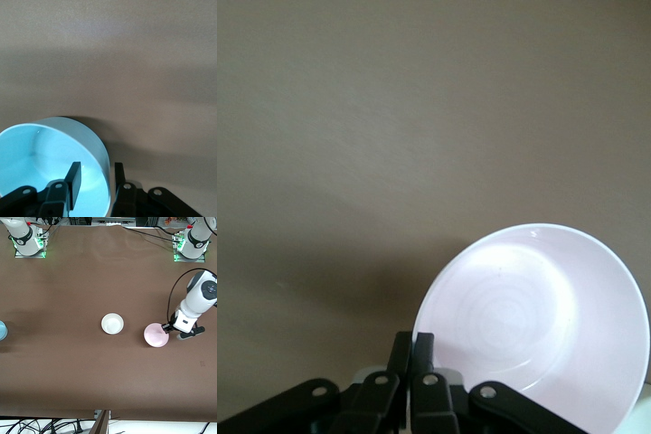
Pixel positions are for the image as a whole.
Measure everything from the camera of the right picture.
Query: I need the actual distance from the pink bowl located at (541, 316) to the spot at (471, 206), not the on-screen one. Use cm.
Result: 11.1
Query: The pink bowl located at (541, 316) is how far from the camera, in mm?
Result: 200
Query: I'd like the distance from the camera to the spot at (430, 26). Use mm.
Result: 271
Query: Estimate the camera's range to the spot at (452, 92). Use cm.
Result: 27.7
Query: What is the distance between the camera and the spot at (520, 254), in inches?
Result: 7.8
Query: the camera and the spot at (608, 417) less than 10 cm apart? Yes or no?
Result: No.
